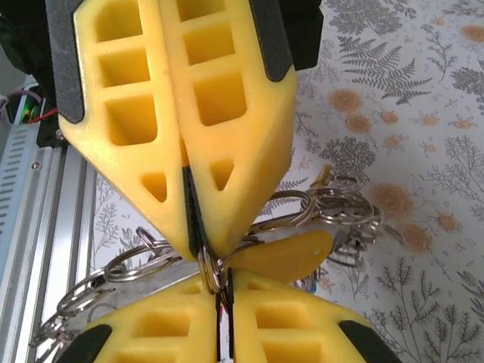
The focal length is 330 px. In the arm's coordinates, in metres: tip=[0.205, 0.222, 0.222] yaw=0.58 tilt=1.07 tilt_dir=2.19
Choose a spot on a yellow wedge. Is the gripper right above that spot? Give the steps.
Yellow wedge: pixel (224, 214)
Spot straight below the gripper: (223, 286)
Gap right in the image ≈ 0.004 m
Gap up in the image ≈ 0.004 m
Image right, in the arm's axes = (cos(yaw), sin(yaw)) = (cos(0.58), sin(0.58)) = (0.836, 0.548)
Image up, in the arm's axes = (-sin(yaw), cos(yaw)) = (-0.548, 0.836)
Move = gap right × image right + gap up × image up = 0.004 × (0.836, 0.548) + 0.004 × (-0.548, 0.836) = (0.001, 0.006) m
Goal = tip + move = (0.205, 0.222) + (0.001, 0.006) = (0.206, 0.228) m
Distance to move = √(0.001² + 0.006²) = 0.006 m
Lined up (within 0.02 m)? 0.006 < 0.02, so yes
